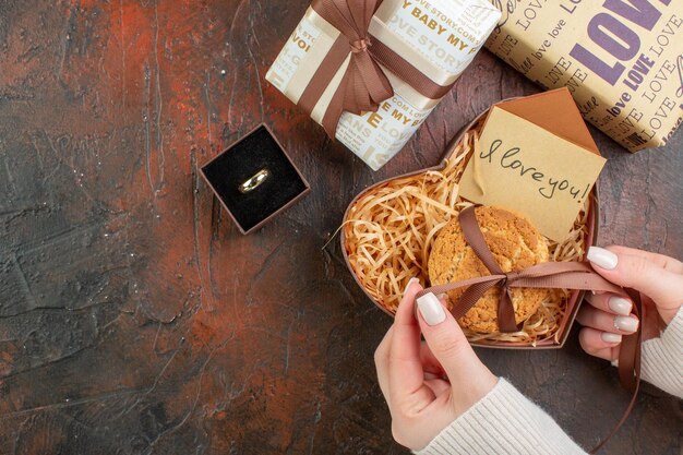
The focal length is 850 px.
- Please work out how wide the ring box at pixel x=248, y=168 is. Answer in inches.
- about 2.1 inches
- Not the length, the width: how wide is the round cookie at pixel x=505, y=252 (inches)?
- about 2.8 inches
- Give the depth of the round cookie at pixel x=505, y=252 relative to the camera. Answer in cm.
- about 48.1 centimetres
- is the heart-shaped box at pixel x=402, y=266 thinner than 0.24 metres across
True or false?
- true
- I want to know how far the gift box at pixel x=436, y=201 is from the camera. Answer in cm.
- about 51.1 centimetres
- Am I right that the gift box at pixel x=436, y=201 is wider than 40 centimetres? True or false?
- false
